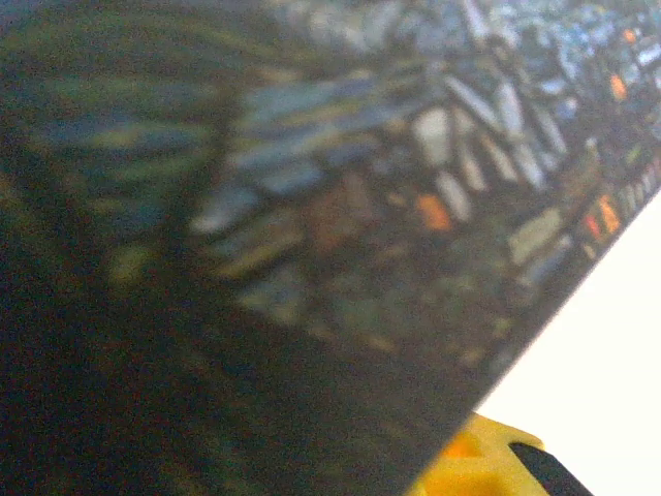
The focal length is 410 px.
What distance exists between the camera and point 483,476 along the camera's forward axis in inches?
2.19

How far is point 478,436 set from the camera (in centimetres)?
6.5
